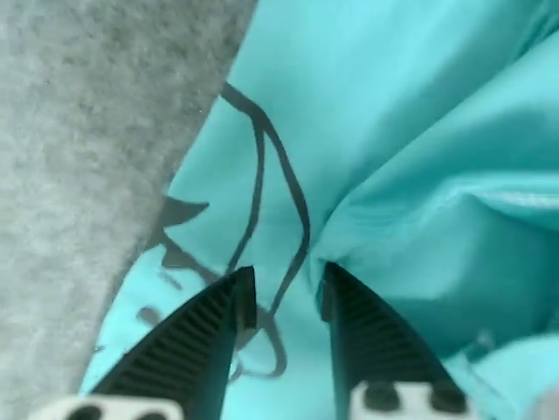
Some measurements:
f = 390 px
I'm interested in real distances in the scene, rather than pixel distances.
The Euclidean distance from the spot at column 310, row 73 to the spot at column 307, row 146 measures 0.020 metres.
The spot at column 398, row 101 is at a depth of 0.110 metres.
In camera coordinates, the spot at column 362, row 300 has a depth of 0.108 metres.
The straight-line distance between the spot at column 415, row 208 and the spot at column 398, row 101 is 0.032 metres.
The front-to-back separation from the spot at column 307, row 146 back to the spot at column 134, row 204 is 0.020 metres.
